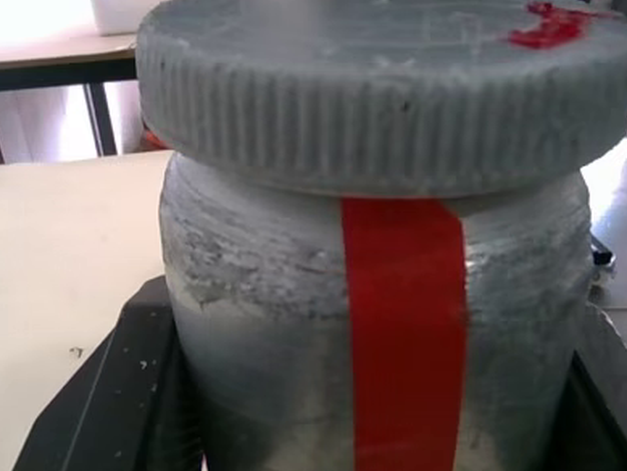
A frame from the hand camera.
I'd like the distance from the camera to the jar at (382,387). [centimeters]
5.9 cm.
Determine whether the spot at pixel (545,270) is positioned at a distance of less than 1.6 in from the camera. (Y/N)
N.
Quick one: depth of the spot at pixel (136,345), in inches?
2.7 in.
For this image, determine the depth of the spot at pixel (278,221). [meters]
0.057 m.
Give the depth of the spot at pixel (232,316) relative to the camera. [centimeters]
6.1 cm.
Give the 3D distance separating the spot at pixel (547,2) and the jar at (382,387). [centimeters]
4.7 cm.
